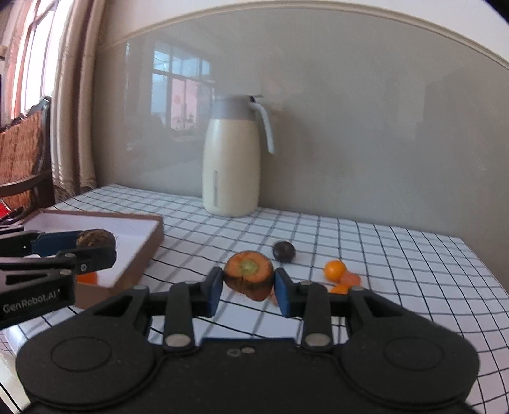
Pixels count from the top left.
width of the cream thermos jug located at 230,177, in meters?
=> My estimate is 0.125 m.
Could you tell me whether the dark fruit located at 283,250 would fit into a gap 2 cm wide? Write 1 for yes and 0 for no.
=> 0
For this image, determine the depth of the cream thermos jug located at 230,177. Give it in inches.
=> Maybe 19.6 in.
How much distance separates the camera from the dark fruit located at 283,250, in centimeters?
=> Around 36.6 cm.
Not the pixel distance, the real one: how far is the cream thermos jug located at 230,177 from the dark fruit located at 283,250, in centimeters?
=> 21.1 cm
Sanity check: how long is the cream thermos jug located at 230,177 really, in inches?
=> It comes to about 10.4 in.
